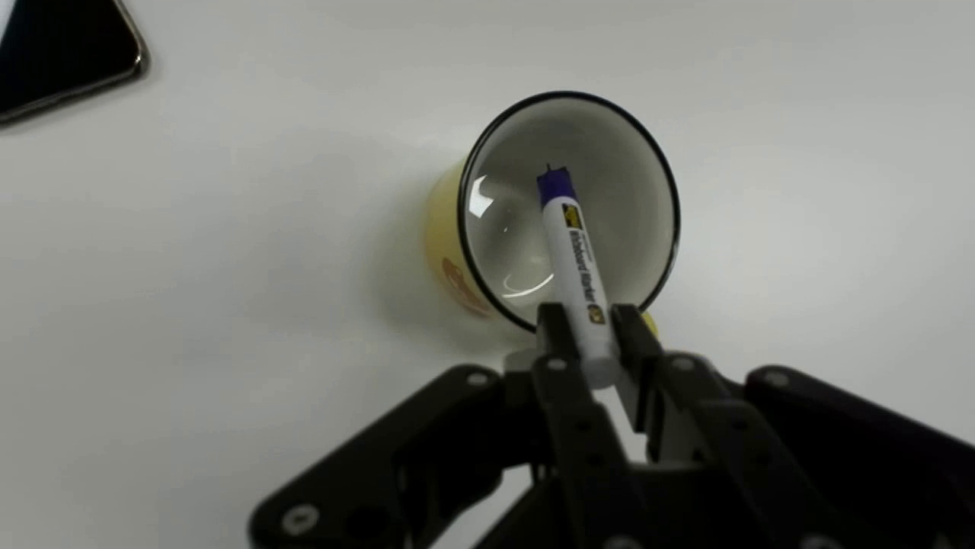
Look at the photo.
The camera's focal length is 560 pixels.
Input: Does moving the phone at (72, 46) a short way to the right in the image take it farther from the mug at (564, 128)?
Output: no
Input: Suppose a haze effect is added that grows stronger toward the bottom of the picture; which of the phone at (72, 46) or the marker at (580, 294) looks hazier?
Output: the marker
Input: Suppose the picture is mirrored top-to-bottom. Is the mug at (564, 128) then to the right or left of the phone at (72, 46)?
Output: right
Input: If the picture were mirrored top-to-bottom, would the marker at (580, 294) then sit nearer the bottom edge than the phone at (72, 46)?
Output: no
